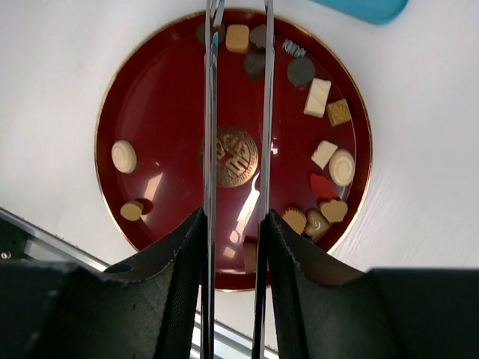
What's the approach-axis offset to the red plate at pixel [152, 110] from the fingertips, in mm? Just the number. 198
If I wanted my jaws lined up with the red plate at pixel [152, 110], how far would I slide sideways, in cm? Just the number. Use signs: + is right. -10.1
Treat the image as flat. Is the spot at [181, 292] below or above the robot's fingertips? below
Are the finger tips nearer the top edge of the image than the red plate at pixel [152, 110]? no
